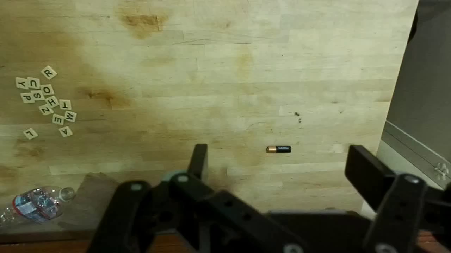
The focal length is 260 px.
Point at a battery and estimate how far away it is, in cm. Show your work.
Pixel: (279, 149)
Edge pixels: (266, 149), (291, 149)
Size in pixels = 291 - 266 = 25 px
Actual size ≈ 5.4 cm
Distance from the camera = focal length × actual size / size in pixels = 260 × 5.4 / 25 = 56.2 cm
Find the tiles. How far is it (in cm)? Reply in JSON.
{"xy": [52, 101], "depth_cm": 47.1}
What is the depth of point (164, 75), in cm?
46.6
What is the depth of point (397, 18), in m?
0.45
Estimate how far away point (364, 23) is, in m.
0.45
